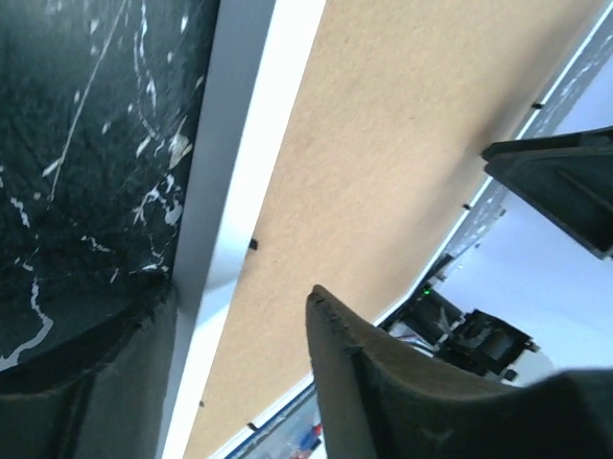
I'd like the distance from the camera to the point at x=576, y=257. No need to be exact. 77 cm
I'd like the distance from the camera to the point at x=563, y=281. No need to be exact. 79 cm
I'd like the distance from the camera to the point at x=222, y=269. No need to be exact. 14 cm
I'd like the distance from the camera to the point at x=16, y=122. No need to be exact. 7 cm
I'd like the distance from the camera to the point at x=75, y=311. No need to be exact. 12 cm
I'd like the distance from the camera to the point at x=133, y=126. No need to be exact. 9 cm
